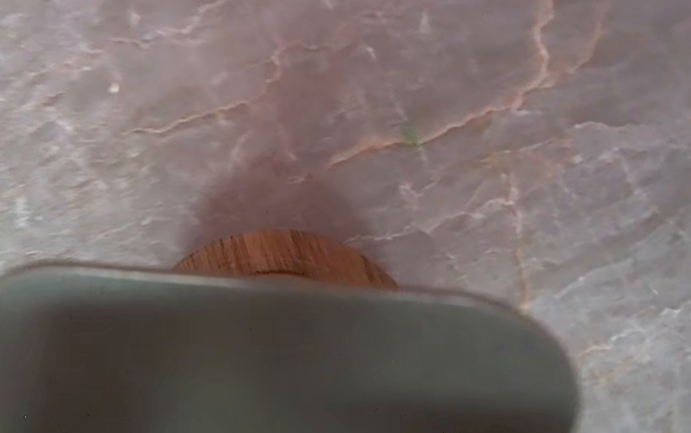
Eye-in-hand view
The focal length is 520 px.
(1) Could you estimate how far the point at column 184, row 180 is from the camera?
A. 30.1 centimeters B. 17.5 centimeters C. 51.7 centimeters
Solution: B
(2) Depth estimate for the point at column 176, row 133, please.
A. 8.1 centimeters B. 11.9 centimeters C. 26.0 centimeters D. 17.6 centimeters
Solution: D
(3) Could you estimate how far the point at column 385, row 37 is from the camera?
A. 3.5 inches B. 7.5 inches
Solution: B
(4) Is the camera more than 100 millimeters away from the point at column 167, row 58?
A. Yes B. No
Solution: A
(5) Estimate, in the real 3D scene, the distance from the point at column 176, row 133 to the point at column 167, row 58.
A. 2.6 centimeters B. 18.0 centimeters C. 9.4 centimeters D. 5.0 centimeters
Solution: A
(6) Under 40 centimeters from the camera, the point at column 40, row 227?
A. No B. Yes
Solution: B
